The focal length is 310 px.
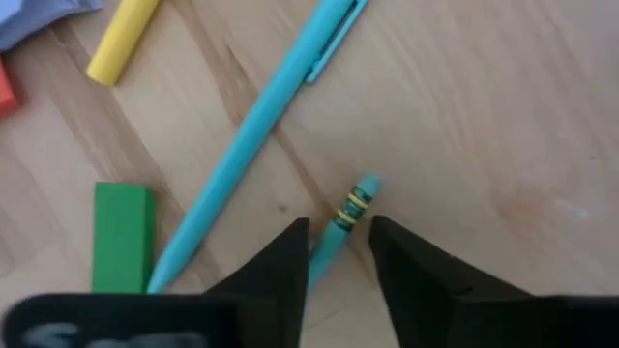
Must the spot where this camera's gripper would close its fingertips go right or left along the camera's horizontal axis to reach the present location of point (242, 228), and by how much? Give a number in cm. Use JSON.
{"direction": "left", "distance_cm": 3.4}

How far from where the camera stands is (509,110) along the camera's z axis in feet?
0.324

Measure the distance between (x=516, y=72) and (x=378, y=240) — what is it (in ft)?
0.225

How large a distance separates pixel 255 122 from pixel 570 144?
10.1 centimetres

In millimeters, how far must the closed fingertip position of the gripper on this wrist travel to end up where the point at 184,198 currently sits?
56

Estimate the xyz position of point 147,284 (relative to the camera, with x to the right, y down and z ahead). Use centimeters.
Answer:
(-5.9, 4.0, 11.2)

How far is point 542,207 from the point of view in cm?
10.0

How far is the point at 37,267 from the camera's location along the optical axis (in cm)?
11.6

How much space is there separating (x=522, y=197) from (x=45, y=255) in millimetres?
170

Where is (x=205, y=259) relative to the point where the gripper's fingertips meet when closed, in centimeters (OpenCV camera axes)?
(-4.8, 1.2, 0.2)

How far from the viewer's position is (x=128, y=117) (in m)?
0.109

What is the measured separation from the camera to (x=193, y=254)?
0.111 m

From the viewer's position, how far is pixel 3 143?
114 mm

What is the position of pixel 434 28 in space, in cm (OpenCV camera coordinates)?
(3.9, -4.7, 9.9)

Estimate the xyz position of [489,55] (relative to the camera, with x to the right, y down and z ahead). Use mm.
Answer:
(57, -38, 98)

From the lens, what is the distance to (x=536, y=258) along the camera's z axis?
0.333 feet

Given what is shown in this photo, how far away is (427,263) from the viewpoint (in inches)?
2.80

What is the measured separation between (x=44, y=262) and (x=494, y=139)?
16.6 centimetres

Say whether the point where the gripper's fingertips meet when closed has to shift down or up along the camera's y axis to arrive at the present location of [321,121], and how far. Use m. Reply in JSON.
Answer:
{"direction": "up", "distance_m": 0.036}

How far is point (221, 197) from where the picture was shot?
0.106m

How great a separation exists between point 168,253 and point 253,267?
0.180ft

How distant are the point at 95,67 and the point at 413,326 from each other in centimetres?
12.5
